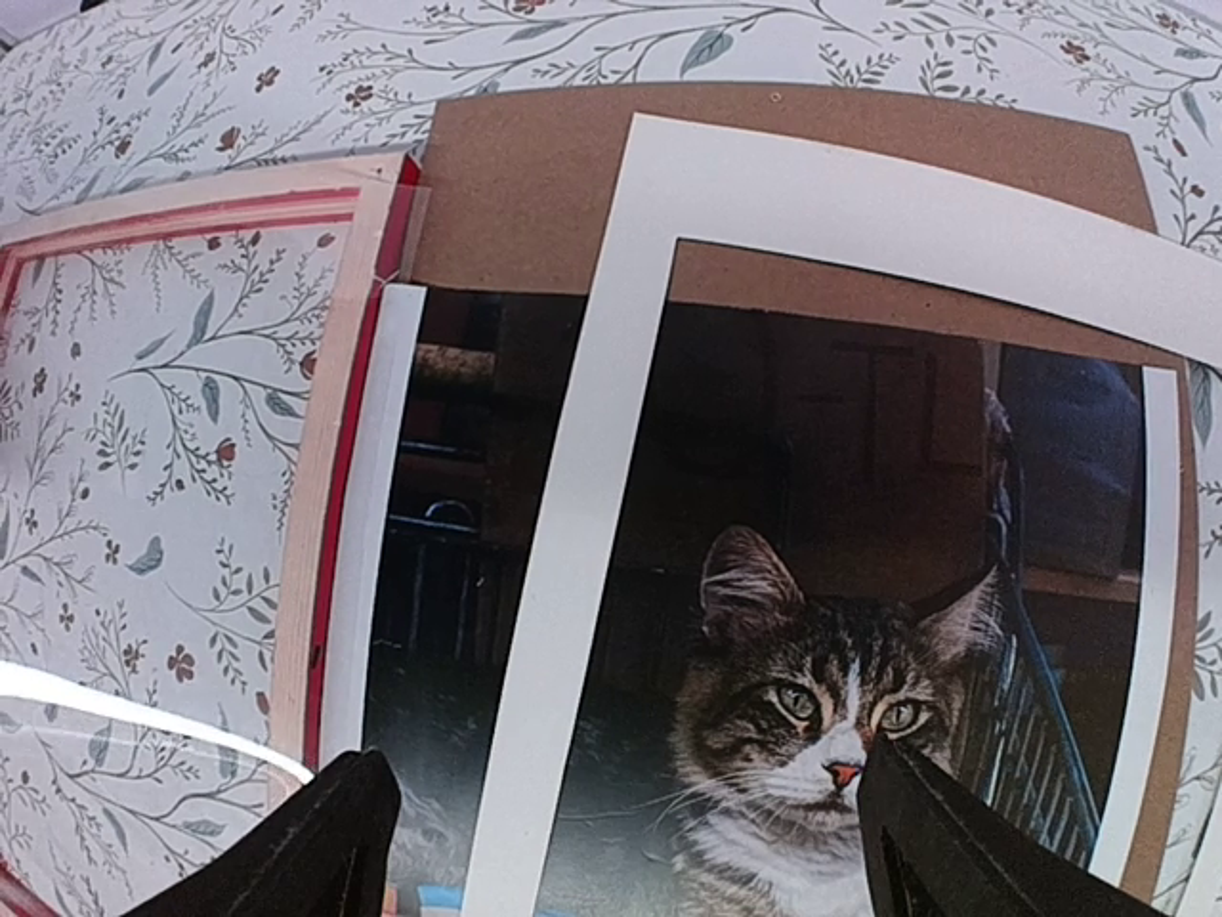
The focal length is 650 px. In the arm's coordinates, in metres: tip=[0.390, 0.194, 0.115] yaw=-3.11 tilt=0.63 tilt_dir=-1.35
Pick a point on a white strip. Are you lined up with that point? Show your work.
White strip: pixel (363, 526)
Going straight down, the gripper lands at: (667, 682)
Offset right in the image ≈ -0.103 m
Offset up in the image ≈ 0.050 m
Image right, in the arm's axes = (cos(yaw), sin(yaw)) = (cos(-3.11), sin(-3.11)) = (-1.000, -0.032)
Image up, in the arm's axes = (-sin(yaw), cos(yaw)) = (0.032, -1.000)
Move = offset right × image right + offset up × image up = -0.103 × (-1.000, -0.032) + 0.050 × (0.032, -1.000) = (0.105, -0.047) m
New position = tip + move = (0.390, 0.194) + (0.105, -0.047) = (0.495, 0.147) m
Length of the move = √(0.105² + (-0.047)²) = 0.115 m
Lined up (within 0.02 m)? 0.115 ≥ 0.02, so no
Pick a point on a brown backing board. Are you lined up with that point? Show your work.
Brown backing board: pixel (520, 167)
Going straight down, the gripper lands at: (667, 682)
Offset right in the image ≈ -0.049 m
Offset up in the image ≈ 0.185 m
Image right, in the arm's axes = (cos(yaw), sin(yaw)) = (cos(-3.11), sin(-3.11)) = (-1.000, -0.032)
Image up, in the arm's axes = (-sin(yaw), cos(yaw)) = (0.032, -1.000)
Move = offset right × image right + offset up × image up = -0.049 × (-1.000, -0.032) + 0.185 × (0.032, -1.000) = (0.055, -0.183) m
New position = tip + move = (0.390, 0.194) + (0.055, -0.183) = (0.445, 0.011) m
Length of the move = √(0.055² + (-0.183)²) = 0.191 m
Lined up (within 0.02 m)? 0.191 ≥ 0.02, so no
